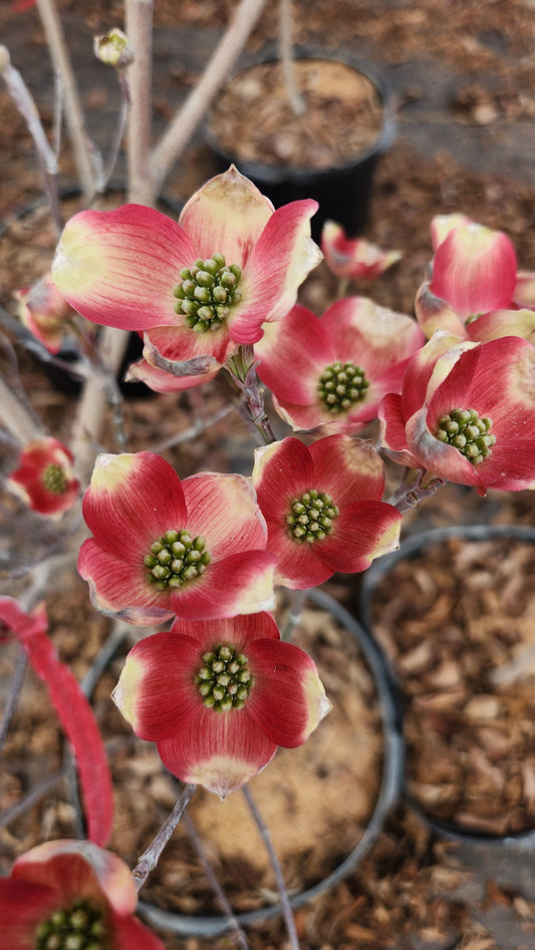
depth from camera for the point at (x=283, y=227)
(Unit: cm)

Approx. 31.7 cm

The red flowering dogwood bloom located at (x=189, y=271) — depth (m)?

Approx. 0.342 m

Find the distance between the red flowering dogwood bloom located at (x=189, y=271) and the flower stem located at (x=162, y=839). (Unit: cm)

Approx. 19.6 cm

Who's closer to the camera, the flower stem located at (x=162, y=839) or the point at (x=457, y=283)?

The flower stem located at (x=162, y=839)

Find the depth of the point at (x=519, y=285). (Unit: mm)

Approx. 408 mm

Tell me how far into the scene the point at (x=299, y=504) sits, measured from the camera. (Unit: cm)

Approx. 36.4 cm

